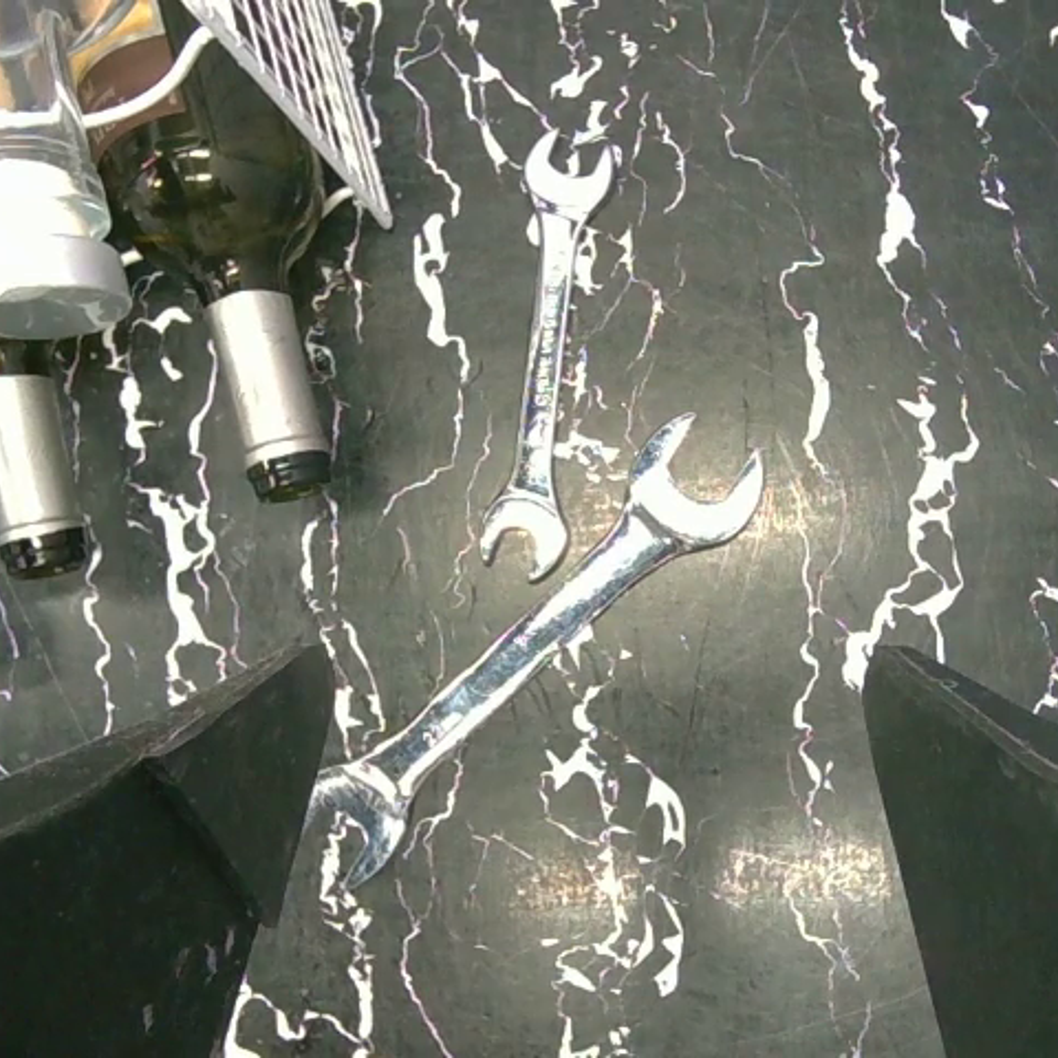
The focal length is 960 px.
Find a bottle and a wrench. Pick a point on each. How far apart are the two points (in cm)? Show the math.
Bottle: at (212, 164), depth ≈ 31.4 cm
Wrench: at (525, 508), depth ≈ 36.1 cm
Offset across the image ≈ 15.0 cm
Depth offset = 36.1 - 31.4 = 4.7 cm
Straight-line distance = √(offset across the image² + depth offset²) = √(15.0² + 4.7²) = 15.7 cm
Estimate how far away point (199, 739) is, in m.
0.103
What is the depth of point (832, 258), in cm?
36.0
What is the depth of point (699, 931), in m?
0.347
